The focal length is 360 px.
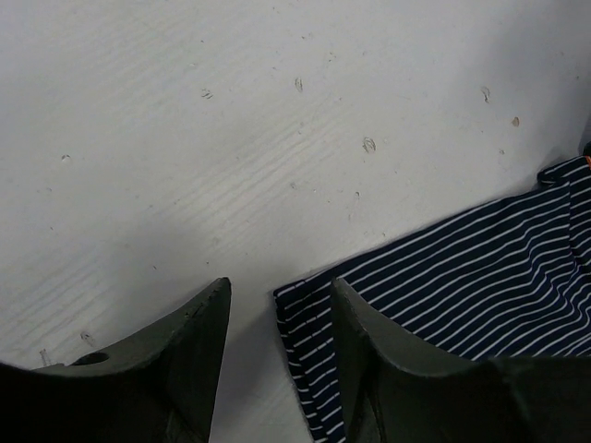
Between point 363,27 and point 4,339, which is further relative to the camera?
point 363,27

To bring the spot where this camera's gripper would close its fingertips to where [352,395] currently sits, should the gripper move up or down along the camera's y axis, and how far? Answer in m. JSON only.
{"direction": "down", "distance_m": 0.022}

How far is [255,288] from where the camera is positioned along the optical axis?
15.7cm

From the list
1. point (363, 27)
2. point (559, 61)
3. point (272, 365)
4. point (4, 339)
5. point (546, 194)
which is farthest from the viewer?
point (559, 61)

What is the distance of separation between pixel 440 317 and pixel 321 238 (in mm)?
77

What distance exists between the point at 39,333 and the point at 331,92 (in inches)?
6.28

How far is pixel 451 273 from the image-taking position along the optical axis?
0.190m

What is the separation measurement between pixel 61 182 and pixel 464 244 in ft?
0.626

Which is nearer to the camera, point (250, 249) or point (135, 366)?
point (135, 366)

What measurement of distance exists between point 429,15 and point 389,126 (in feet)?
0.246

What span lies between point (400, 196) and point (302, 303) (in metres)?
0.076

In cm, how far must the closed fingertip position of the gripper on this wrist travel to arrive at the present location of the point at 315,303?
2.4

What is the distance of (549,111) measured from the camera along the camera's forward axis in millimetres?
232

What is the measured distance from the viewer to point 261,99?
0.164 metres

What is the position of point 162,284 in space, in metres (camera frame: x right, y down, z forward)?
(-0.056, 0.024, 0.144)

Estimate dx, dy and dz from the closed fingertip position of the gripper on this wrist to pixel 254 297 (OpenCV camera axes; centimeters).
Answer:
(-1.2, 0.7, 0.9)

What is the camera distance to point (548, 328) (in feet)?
0.682

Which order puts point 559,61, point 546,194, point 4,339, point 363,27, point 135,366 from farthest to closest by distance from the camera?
1. point 559,61
2. point 546,194
3. point 363,27
4. point 4,339
5. point 135,366

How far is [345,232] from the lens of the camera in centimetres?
17.4

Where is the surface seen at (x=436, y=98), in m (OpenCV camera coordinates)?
(0.075, -0.070, 0.199)

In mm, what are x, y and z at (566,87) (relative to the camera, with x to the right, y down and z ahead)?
(178, -92, 239)

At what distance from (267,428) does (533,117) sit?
0.236 m

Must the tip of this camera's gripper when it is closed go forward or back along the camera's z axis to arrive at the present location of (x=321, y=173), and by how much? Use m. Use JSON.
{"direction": "forward", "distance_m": 0.024}

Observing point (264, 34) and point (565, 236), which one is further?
point (565, 236)

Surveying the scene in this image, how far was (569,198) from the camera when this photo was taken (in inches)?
8.39

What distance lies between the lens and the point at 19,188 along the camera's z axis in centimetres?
13.0

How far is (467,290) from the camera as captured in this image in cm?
19.3
